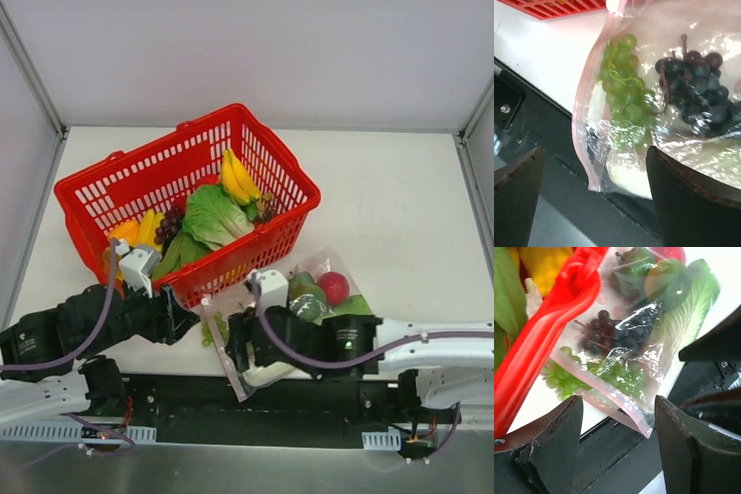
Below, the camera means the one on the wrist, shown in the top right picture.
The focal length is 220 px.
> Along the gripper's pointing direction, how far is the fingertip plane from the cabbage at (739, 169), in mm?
7 mm.
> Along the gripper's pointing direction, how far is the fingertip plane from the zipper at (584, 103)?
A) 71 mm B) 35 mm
A)
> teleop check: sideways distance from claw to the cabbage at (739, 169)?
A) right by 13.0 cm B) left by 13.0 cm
A)
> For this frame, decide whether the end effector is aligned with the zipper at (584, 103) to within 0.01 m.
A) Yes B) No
B)
